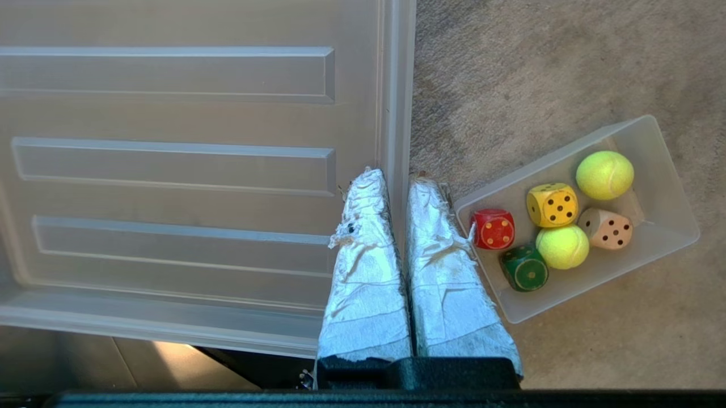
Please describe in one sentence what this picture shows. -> A gripper with silvery-white wrapped fingers is positioned between a large, empty-looking translucent container and a smaller one holding four coloured dice and two tennis balls on a carpet.
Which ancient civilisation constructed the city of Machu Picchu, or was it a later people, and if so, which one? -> Machu Picchu was built by the Inca in the fifteenth century.
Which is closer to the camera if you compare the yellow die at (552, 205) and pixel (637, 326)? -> The yellow die at (552, 205).
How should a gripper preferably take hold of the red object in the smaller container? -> By two opposite flat faces.
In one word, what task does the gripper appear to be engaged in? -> Sorting
